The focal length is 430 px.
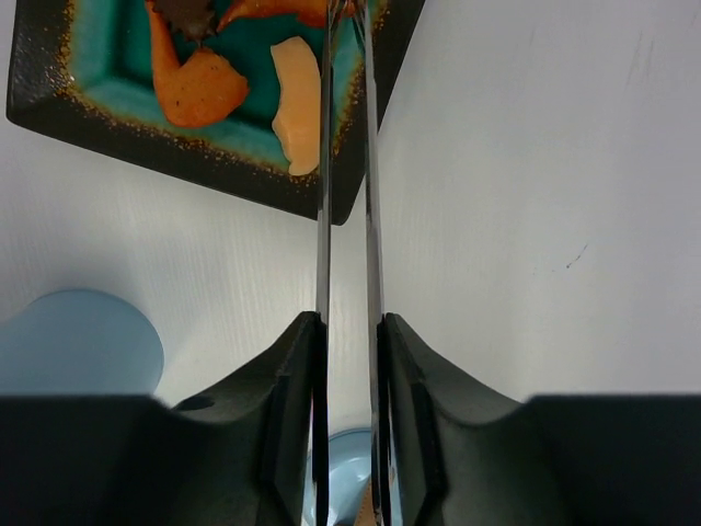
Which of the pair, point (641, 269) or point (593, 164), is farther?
point (641, 269)

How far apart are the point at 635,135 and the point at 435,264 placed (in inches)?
6.83

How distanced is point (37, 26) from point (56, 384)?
19.1 cm

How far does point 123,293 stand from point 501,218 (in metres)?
0.278

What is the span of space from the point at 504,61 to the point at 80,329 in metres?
0.319

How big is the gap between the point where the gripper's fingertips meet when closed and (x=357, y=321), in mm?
182

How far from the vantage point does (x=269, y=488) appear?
0.242ft

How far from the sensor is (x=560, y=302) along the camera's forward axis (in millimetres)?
347

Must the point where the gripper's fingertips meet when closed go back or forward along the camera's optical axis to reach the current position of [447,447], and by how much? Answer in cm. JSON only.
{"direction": "back", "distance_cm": 9.1}

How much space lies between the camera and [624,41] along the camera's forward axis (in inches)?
11.36

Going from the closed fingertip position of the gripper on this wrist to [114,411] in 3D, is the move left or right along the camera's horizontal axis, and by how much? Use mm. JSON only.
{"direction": "left", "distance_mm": 17}

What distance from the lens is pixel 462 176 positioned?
0.304m

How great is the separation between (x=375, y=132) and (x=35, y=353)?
0.226 metres

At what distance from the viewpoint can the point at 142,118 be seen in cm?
25.4

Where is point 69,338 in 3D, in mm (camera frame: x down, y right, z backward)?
(41, -166, -247)

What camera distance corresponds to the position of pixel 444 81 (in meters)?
0.283

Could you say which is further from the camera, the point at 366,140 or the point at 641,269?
the point at 641,269

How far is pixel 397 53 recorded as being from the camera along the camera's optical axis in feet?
0.829

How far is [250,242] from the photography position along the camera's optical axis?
0.301m

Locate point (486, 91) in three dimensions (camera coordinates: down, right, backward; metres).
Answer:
(-0.119, 0.089, -0.288)

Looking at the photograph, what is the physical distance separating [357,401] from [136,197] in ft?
0.741

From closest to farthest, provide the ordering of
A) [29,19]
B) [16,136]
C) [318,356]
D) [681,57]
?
[318,356]
[29,19]
[16,136]
[681,57]

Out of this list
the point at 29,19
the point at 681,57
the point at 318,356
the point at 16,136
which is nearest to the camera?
the point at 318,356

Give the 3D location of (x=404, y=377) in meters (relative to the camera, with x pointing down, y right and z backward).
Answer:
(0.026, 0.012, -0.100)

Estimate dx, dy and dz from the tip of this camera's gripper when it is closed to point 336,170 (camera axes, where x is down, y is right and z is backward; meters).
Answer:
(-0.081, -0.010, -0.124)

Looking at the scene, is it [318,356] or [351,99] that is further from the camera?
[351,99]

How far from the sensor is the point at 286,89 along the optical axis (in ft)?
0.834
